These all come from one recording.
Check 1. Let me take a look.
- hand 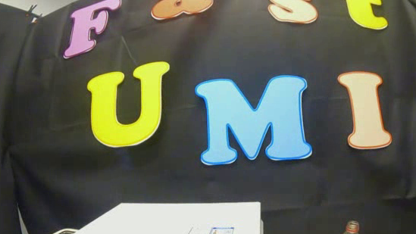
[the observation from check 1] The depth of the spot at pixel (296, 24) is 75.6 centimeters.
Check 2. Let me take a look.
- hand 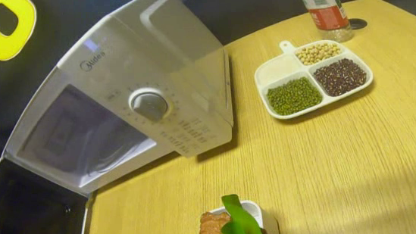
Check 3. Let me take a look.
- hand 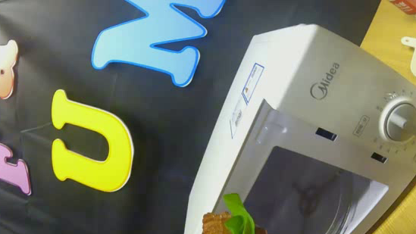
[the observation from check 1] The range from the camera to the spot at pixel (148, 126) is 74.4 centimeters.
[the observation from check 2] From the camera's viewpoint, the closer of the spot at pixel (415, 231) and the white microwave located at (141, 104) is the spot at pixel (415, 231).
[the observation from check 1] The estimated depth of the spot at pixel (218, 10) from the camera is 78.9 centimeters.
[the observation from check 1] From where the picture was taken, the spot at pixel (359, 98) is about 69.4 centimeters away.
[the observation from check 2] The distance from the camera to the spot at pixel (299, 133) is 27.8 centimeters.
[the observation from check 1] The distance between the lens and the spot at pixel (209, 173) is 73.3 centimeters.
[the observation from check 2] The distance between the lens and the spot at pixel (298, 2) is 49.3 centimeters.
